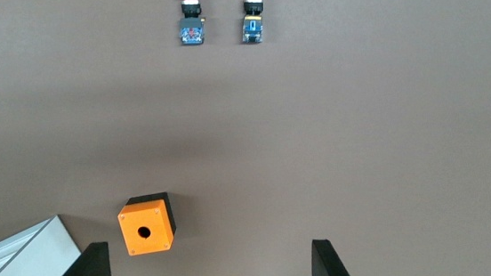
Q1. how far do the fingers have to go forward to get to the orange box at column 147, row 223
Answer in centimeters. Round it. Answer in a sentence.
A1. To be level with the orange box at column 147, row 223, the gripper must still advance 39 cm.

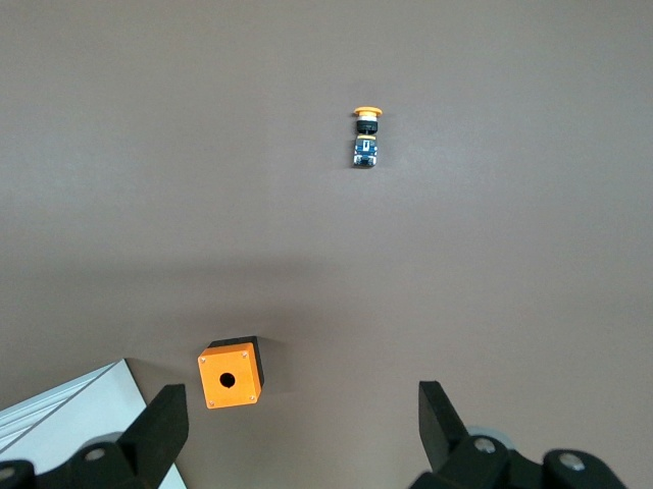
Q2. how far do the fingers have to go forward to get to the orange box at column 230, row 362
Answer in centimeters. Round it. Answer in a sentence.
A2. To be level with the orange box at column 230, row 362, the gripper must still advance 37 cm.

